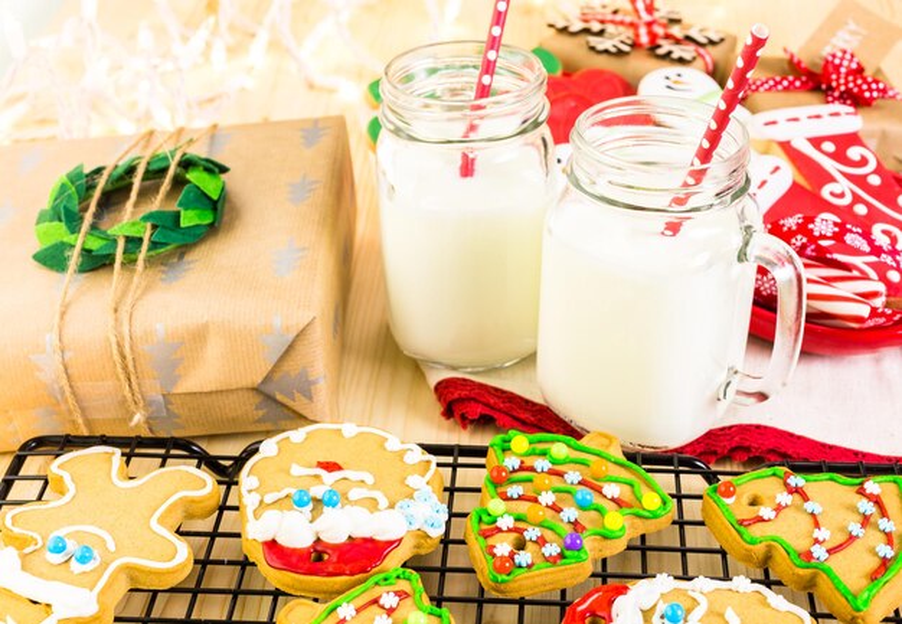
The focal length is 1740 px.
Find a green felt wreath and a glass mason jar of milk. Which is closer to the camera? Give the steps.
Green felt wreath: pixel (162, 222), depth ≈ 68.7 cm
Glass mason jar of milk: pixel (656, 277), depth ≈ 62.0 cm
Comparison: 62.0 < 68.7
Closer to the camera: glass mason jar of milk
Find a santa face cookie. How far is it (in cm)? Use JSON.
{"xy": [337, 506], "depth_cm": 60.3}
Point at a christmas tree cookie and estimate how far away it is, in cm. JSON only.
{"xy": [558, 510], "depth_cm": 60.7}
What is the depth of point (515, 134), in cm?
66.1
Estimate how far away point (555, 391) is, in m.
0.675
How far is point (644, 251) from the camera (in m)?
0.623
